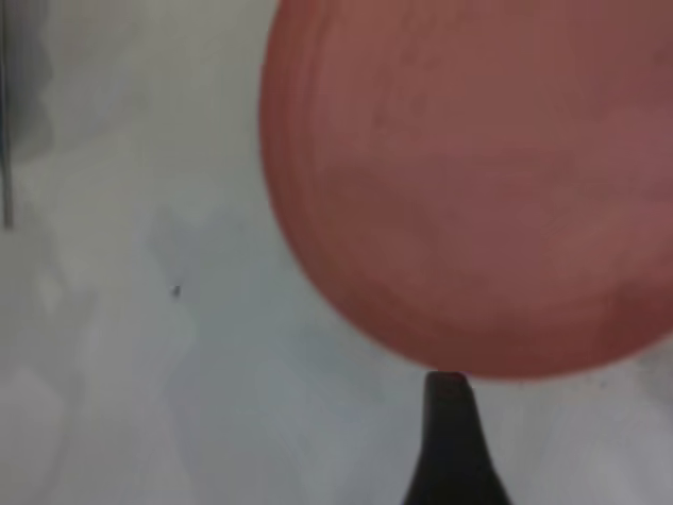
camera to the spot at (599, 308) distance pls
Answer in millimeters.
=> The camera is 227 mm from the spot at (599, 308).
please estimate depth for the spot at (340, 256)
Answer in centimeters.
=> It's 28.1 cm away.
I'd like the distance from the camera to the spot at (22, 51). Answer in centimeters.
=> I'd estimate 43.0 cm.
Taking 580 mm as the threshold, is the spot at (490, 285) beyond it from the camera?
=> No.
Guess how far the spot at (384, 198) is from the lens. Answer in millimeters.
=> I'd estimate 275 mm.
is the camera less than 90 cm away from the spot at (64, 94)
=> Yes.
